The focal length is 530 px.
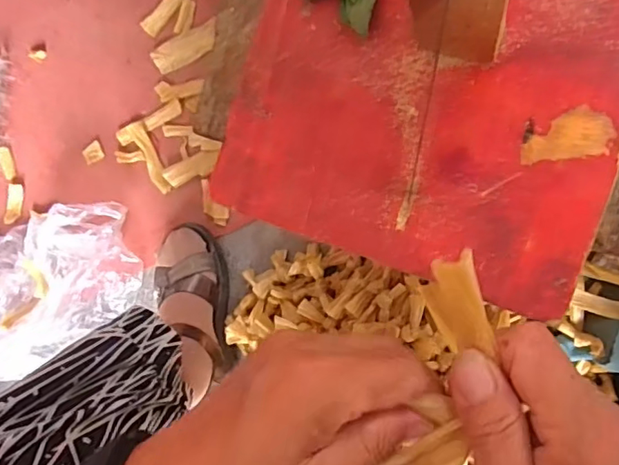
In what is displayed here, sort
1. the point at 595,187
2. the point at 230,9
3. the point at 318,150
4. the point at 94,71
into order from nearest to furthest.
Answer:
1. the point at 595,187
2. the point at 318,150
3. the point at 230,9
4. the point at 94,71

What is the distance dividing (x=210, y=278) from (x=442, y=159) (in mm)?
504

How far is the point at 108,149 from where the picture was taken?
76.6 centimetres

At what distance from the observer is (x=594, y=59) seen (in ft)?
0.691

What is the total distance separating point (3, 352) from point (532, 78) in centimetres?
69.5

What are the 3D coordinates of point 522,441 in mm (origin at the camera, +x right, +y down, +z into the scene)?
(74, 73, 170)

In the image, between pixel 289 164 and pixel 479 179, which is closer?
pixel 479 179

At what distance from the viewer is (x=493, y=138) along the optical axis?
0.221 m

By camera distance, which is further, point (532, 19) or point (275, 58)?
point (275, 58)

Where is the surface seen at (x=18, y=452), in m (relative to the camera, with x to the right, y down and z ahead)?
(-0.165, 0.130, 0.331)

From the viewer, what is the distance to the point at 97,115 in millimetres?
775

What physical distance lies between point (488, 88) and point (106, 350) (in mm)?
359

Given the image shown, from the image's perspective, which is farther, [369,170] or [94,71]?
[94,71]

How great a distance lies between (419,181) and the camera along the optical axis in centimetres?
22.8

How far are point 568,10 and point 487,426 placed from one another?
171mm

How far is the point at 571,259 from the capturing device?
0.210 meters

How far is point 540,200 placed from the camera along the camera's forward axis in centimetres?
21.5

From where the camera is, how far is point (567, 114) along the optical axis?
8.41 inches

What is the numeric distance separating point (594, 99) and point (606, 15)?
0.111ft

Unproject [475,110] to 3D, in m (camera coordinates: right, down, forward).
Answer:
(0.072, -0.051, 0.223)

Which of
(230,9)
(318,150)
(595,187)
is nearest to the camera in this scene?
(595,187)

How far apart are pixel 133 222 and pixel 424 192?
59.7 cm

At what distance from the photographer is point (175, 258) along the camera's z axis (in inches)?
27.32
